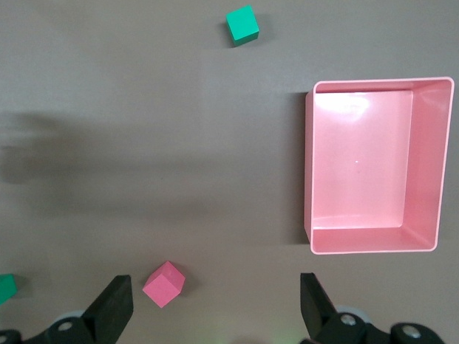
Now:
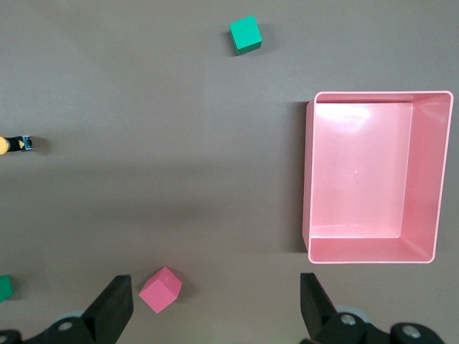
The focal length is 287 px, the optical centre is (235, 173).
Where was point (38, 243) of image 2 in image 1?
[40, 241]
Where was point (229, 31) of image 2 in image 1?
[226, 22]
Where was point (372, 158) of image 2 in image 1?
[372, 147]
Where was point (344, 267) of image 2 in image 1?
[346, 257]
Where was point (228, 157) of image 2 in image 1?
[228, 150]
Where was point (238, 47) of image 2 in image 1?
[235, 38]
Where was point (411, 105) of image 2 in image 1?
[411, 93]
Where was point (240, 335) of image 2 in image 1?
[244, 327]
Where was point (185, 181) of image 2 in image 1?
[186, 175]
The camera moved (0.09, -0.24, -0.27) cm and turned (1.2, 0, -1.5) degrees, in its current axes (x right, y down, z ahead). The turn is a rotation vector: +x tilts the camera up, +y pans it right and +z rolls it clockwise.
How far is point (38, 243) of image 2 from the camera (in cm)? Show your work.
Same point in image 1: (40, 241)
Lens distortion: small
Corrected for the turn = (40, 241) rotated by (-1.2, 0, 1.5) degrees = (37, 242)
Disparity in x = 37 − 38 = -1 px, too small to triangulate
Estimated depth ≈ 66.4 cm
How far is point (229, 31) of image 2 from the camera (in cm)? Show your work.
Same point in image 1: (226, 22)
Lens distortion: small
Corrected for the turn = (226, 22) rotated by (-1.2, 0, 1.5) degrees = (230, 29)
Disparity in y = 29 − 31 = -2 px, too small to triangulate
Estimated depth ≈ 57.7 cm
